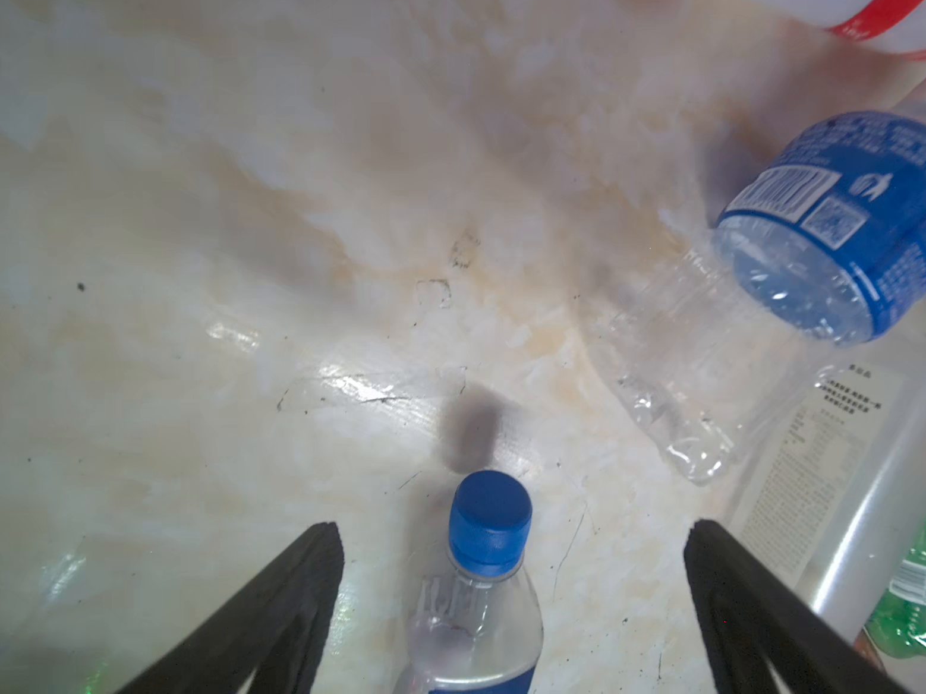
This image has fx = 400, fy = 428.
fingertips—the blue-labelled Pocari bottle at pixel (841, 229) distance?
125 millimetres

